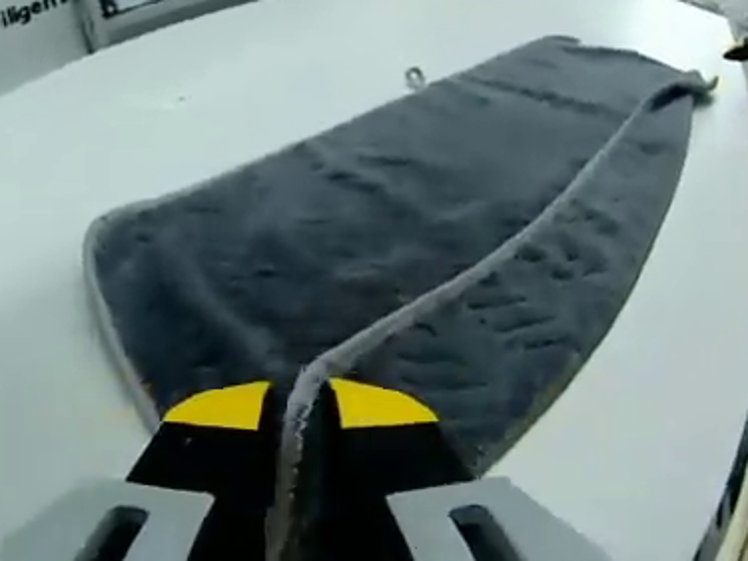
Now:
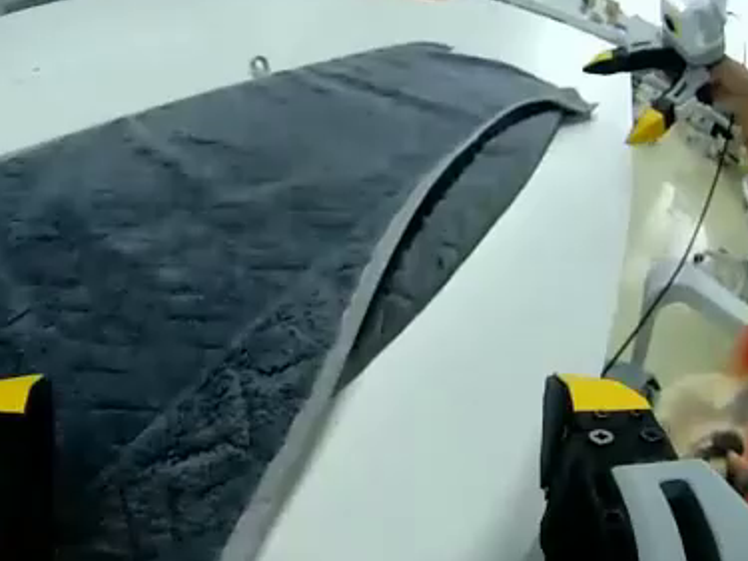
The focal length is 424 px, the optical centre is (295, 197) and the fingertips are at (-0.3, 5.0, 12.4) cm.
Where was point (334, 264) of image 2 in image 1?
[549, 273]
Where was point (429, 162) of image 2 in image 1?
[601, 164]
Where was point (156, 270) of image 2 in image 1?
[393, 296]
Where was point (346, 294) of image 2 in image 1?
[562, 300]
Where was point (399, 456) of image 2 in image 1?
[620, 440]
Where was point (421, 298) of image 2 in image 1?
[622, 296]
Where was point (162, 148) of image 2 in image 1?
[357, 172]
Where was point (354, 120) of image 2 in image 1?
[524, 128]
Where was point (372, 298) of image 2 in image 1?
[584, 300]
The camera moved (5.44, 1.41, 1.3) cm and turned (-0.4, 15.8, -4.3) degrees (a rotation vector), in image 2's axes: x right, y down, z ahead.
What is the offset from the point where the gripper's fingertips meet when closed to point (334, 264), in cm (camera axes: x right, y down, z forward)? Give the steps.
Same point in image 1: (549, 273)
Lens distortion: too large to triangulate
Estimated depth ≈ 20.7 cm
Right of the camera = (x - centre x) · depth / focal length = (334 - 295) · 20.7 / 424 = 1.9 cm
Down from the camera = (y - centre y) · depth / focal length = (264 - 197) · 20.7 / 424 = 3.3 cm
From the fingertips = (right, down, depth) - fingertips = (1.9, 3.3, 20.7) - (-0.3, 5.0, 12.4) = (2.2, -1.7, 8.3) cm
Would closing now pinch that exact spot? no
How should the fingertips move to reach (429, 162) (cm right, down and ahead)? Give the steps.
Same point in image 1: (601, 164)
Lens distortion: too large to triangulate
Estimated depth ≈ 30.0 cm
Right of the camera ≈ 9.8 cm
Down from the camera ≈ -2.6 cm
From the fingertips = (right, down, depth) - fingertips = (9.8, -2.6, 30.0) - (-0.3, 5.0, 12.4) = (10.1, -7.6, 17.6) cm
Would closing now pinch that exact spot? no
